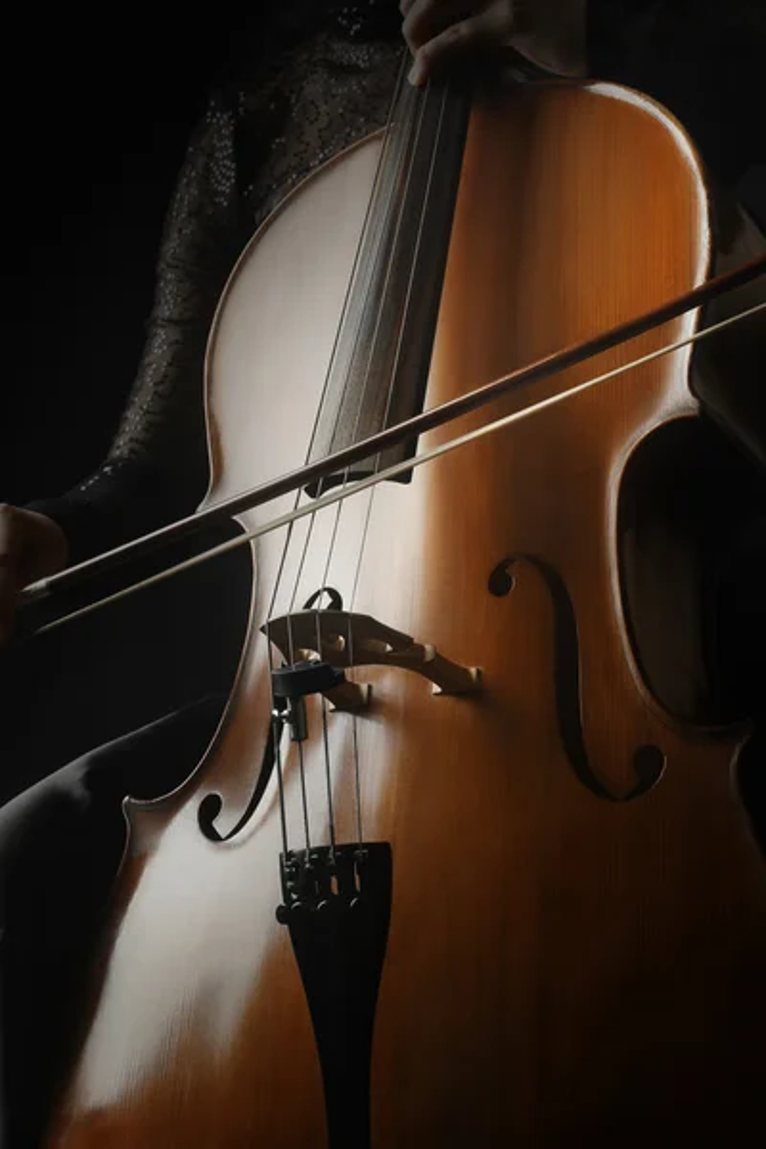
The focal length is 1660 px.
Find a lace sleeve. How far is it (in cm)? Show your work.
Location: (169, 360)
Endpoints: (115, 544), (234, 112)
Apparent size = √((234 − 115)² + (544 − 112)²) = 448 px
Real size ≈ 38.6 cm
Distance from the camera = focal length × real size / apparent size = 1660 × 38.6 / 448 = 143.0 cm
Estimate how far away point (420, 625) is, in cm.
95.2
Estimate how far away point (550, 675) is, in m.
0.913
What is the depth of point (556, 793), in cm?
87.4
